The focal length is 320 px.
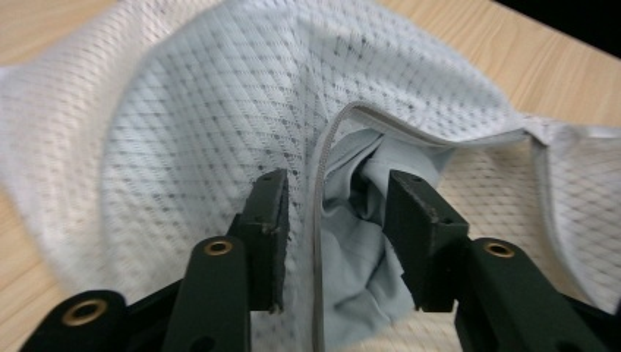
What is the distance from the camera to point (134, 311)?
2.39 inches

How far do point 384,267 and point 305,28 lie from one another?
0.437 feet

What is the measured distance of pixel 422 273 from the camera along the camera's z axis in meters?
0.079

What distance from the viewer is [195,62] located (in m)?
0.168

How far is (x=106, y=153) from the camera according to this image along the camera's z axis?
17.2cm

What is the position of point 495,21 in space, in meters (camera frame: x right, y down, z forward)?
(0.180, -0.151, 0.307)

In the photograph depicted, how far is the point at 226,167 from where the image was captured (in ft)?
0.470

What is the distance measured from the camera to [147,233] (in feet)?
0.511

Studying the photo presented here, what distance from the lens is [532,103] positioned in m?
0.250

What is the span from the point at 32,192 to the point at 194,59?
0.109 metres

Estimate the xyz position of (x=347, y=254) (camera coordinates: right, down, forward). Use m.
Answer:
(0.020, 0.041, 0.168)

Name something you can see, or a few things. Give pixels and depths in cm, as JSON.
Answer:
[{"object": "pale blue cloth", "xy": [362, 260], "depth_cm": 16.5}, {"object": "bag", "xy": [148, 132], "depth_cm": 17.2}]

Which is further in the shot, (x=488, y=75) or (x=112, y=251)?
(x=488, y=75)

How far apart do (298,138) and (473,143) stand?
0.108m

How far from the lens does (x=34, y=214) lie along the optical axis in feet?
0.528

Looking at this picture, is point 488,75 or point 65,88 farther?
point 488,75

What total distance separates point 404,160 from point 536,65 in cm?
18.9

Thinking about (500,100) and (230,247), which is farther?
(500,100)
